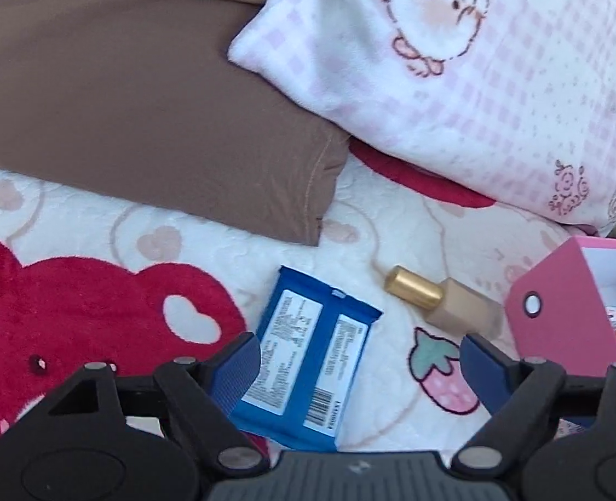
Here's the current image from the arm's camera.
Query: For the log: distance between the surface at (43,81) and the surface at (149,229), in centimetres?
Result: 14.3 cm
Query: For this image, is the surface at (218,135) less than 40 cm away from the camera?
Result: Yes
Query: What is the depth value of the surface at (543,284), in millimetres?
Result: 324 mm
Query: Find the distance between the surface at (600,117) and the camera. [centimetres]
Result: 42.1 cm
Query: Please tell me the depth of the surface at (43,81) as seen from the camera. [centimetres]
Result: 23.6 cm
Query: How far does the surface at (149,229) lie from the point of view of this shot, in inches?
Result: 11.5 in
